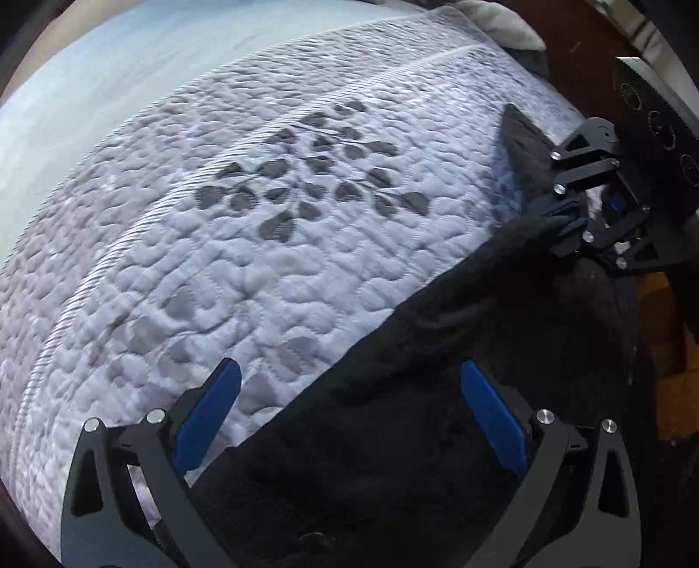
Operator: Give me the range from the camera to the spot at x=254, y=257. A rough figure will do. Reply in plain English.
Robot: The camera sees the spot at x=254, y=257 at a depth of 6 inches.
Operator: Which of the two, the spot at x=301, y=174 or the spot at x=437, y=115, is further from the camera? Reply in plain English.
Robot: For the spot at x=301, y=174 versus the spot at x=437, y=115, the deeper object is the spot at x=437, y=115.
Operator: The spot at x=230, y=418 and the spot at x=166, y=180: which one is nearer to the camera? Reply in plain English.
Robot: Of the spot at x=230, y=418 and the spot at x=166, y=180, the lower depth value goes to the spot at x=230, y=418.
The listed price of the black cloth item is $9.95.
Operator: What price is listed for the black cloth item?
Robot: $9.95
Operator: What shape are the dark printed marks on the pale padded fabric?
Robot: They are shaped like rounded leaves on branching stems.
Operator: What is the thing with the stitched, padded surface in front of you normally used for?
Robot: It is normally used as bedding for someone to lie or sleep on.
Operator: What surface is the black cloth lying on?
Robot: A pale quilted bed surface
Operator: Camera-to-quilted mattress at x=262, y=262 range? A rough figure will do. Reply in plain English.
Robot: The quilted mattress at x=262, y=262 has a depth from the camera of 6 inches.
